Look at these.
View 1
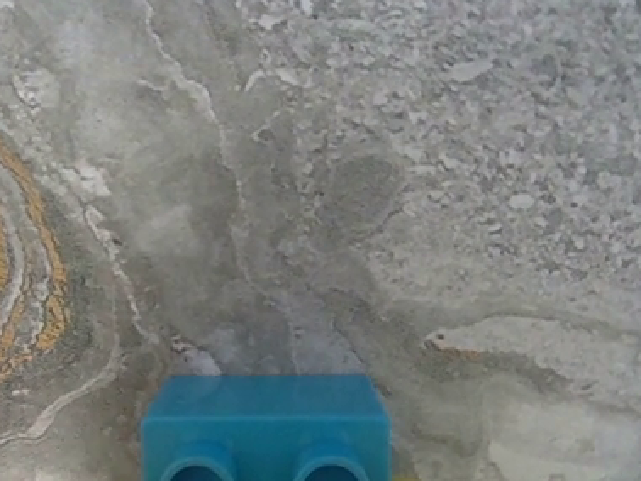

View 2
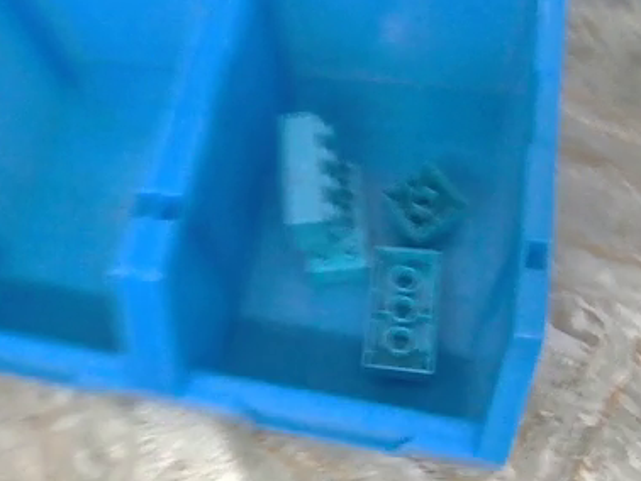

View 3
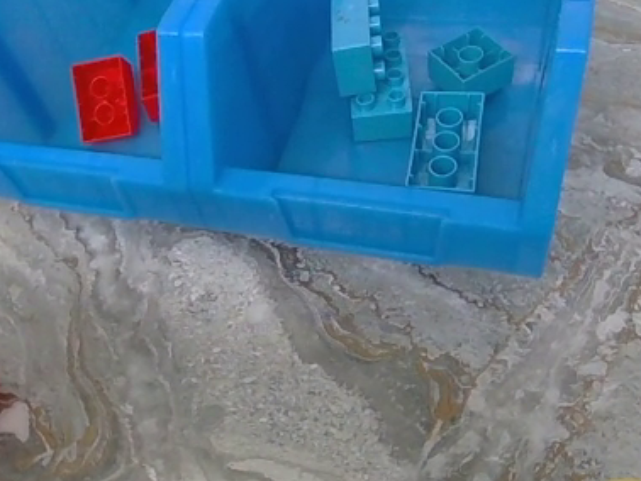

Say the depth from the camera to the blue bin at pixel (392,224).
~28.1 cm.
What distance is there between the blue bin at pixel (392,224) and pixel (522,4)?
~20.9 cm.
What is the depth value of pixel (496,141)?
~35.4 cm.
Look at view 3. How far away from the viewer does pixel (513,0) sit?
~41.6 cm.
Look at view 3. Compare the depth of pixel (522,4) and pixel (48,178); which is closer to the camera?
Pixel (48,178).
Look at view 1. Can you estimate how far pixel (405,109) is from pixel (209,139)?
~2.9 cm.
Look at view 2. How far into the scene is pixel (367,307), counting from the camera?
~35.6 cm.
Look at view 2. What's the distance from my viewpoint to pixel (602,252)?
~36.4 cm.
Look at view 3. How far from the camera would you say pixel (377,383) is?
~28.8 cm.
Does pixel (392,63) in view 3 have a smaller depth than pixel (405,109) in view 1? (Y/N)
N.
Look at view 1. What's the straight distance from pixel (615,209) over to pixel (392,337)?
~3.8 cm.
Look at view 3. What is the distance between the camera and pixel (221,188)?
~29.1 cm.
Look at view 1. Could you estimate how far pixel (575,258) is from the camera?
~10.2 cm.
